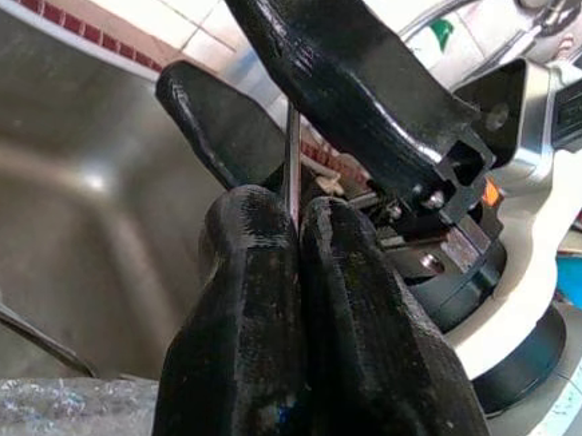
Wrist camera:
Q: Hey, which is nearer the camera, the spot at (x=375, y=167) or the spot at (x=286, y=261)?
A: The spot at (x=286, y=261).
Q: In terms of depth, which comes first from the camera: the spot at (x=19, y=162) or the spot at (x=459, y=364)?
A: The spot at (x=459, y=364).
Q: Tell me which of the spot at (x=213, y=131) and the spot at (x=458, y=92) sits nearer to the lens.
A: The spot at (x=213, y=131).
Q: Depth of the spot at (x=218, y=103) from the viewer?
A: 16.3 centimetres.
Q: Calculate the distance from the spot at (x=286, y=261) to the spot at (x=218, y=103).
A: 9.9 centimetres.
